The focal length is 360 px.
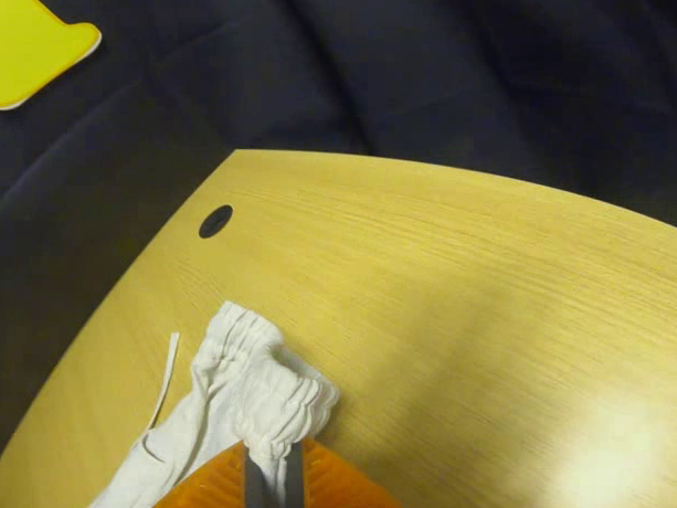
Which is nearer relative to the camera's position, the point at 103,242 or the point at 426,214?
the point at 426,214

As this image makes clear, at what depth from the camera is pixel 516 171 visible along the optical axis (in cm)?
66.3

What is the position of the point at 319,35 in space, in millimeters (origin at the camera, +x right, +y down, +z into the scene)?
(-7, -495, 583)

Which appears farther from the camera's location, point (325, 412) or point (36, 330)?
point (36, 330)

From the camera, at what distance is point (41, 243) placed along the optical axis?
35.3 centimetres

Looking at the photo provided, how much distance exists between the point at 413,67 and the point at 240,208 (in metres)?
0.458

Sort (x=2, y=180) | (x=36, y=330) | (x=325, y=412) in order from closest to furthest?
1. (x=325, y=412)
2. (x=2, y=180)
3. (x=36, y=330)

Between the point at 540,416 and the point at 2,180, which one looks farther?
the point at 2,180

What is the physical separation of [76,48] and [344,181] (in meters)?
0.401

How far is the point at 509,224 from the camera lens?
0.252m

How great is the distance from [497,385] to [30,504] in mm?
588

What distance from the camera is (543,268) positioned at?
8.38 inches

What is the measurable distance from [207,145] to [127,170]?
5.66 inches

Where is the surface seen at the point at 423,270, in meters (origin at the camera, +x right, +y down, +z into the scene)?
(0.064, 0.012, 0.260)

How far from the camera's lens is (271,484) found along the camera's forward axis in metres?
0.098

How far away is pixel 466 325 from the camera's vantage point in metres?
0.213

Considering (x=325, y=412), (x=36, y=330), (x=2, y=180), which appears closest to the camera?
(x=325, y=412)

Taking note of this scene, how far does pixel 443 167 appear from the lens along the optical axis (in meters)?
0.335

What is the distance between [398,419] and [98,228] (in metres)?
0.475

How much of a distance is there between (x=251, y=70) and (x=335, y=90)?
201mm

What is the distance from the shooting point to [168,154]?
0.473m

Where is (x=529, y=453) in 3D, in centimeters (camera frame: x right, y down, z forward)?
(10.9, 11.0, 13.9)

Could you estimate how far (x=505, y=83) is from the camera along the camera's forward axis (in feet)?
1.796
